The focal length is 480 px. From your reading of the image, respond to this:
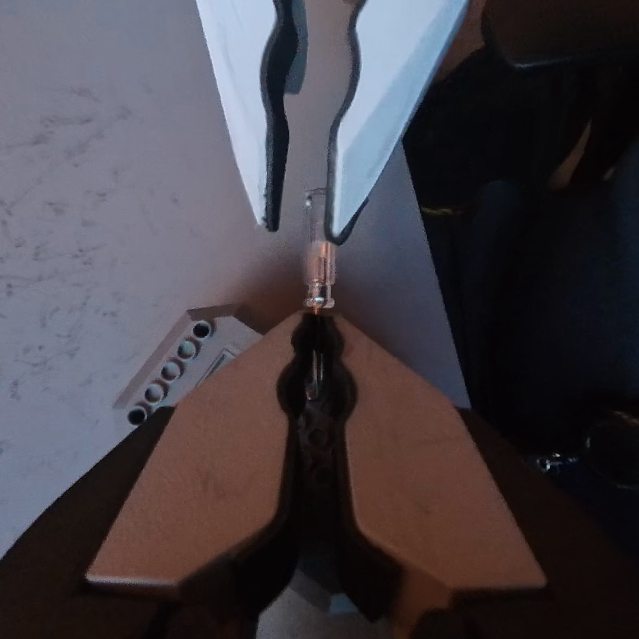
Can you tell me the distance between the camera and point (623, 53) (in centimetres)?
33.5

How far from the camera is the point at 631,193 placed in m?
0.21

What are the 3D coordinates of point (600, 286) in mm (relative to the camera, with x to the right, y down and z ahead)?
(120, -12, 205)

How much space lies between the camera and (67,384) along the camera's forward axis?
183mm

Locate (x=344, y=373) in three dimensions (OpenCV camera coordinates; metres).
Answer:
(0.006, 0.013, 0.105)

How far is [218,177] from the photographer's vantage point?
228 mm

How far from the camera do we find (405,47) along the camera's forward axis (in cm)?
12.0

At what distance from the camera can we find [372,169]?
131 millimetres

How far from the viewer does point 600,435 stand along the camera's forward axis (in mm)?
183

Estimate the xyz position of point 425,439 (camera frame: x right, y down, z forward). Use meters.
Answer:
(0.020, 0.023, 0.086)

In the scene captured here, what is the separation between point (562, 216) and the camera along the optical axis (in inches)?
9.66

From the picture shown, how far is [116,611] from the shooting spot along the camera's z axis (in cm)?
5.8
